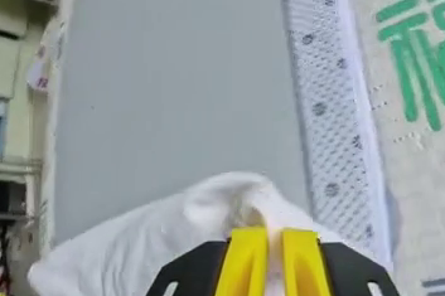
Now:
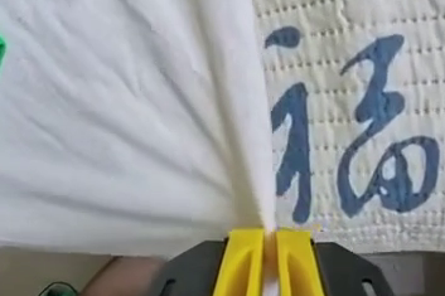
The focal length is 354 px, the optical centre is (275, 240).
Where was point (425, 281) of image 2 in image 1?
hidden
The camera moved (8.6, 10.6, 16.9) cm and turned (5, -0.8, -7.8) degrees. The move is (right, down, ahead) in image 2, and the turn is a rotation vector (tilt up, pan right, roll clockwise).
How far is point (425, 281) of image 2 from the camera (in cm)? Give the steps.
In image 1: hidden, so can't triangulate
Estimated depth ≈ 80.0 cm
